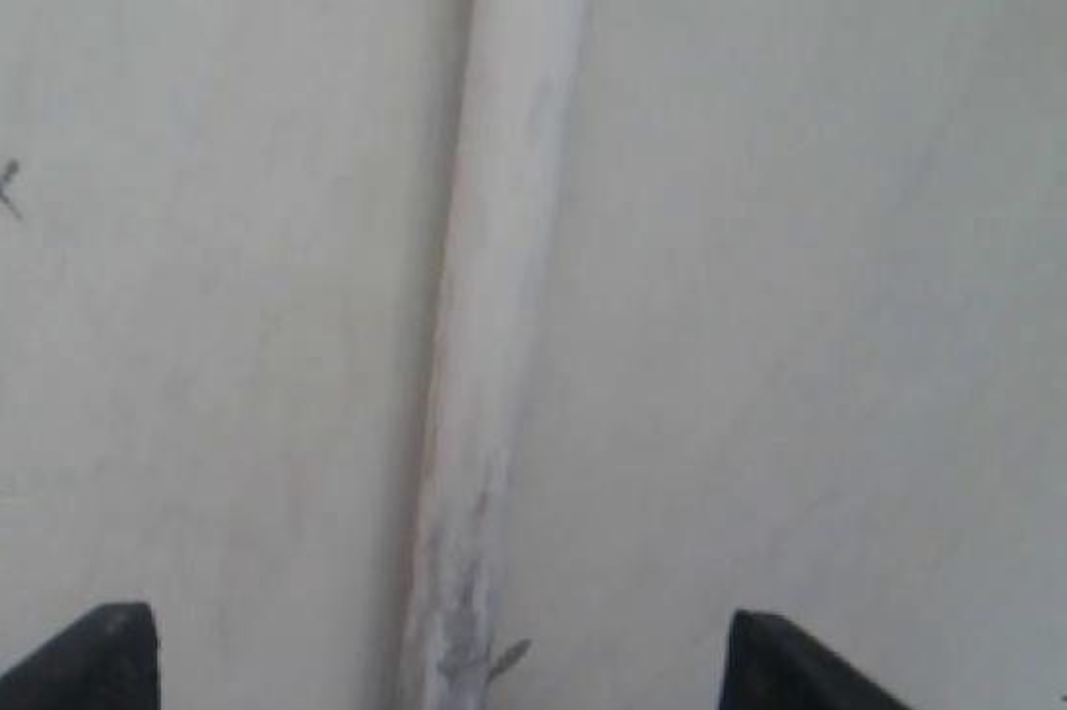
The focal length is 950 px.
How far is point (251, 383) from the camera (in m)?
0.141
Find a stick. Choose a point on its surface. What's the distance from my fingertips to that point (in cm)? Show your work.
Where the fingertips would meet: at (455, 677), depth ~ 12.0 cm
Stick: at (520, 49), depth ~ 12.6 cm
Ahead = object depth - fingertip depth = 12.6 - 12.0 = 0.6 cm
Right of the fingertips ~ 0.9 cm
Down from the fingertips ~ -8.1 cm
Straight-line distance = sqrt(ahead**2 + right**2 + down**2) = sqrt(0.6**2 + 0.9**2 + (-8.1)**2) = 8.2 cm
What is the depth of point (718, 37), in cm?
12.9
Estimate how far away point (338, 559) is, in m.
0.150
